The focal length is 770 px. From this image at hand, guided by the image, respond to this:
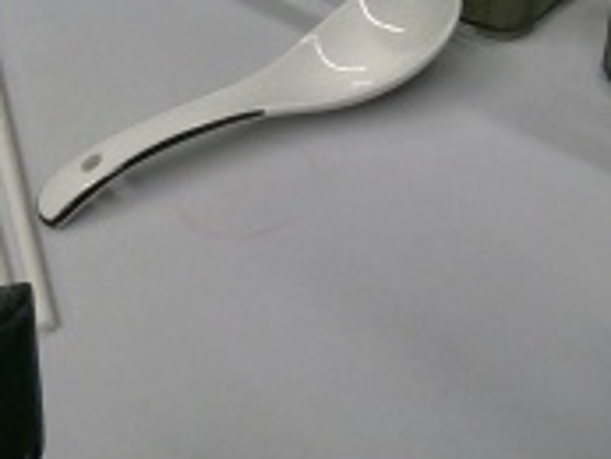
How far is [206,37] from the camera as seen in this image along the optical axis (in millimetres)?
269

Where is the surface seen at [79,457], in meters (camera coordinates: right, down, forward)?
(-0.049, 0.049, 0.164)

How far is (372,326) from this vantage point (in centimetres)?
17.5

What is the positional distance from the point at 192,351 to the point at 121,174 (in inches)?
2.81

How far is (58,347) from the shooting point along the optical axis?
0.611 feet

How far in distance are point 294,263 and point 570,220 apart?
0.225 ft

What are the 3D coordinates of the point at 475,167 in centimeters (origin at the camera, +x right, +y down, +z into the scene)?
(4.5, -1.6, 20.6)

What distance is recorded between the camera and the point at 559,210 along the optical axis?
0.626ft

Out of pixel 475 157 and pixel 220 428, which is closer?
pixel 220 428

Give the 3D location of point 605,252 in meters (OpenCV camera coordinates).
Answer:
(0.071, 0.005, 0.180)

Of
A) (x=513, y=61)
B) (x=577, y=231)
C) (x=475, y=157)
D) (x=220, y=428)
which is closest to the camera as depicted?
(x=220, y=428)

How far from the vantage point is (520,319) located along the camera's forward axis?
17.1 cm

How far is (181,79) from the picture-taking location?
0.254m

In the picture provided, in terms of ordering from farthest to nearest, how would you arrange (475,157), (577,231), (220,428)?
(475,157)
(577,231)
(220,428)

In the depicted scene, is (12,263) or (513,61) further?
(513,61)

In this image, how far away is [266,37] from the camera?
0.263 m

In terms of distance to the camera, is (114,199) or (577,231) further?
(114,199)

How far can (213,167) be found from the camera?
22.2 centimetres

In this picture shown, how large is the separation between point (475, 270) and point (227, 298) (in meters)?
0.060

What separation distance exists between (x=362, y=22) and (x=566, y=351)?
0.392ft

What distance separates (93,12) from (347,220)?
154mm

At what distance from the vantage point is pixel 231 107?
22.3 centimetres

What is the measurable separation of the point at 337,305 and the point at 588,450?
64 mm
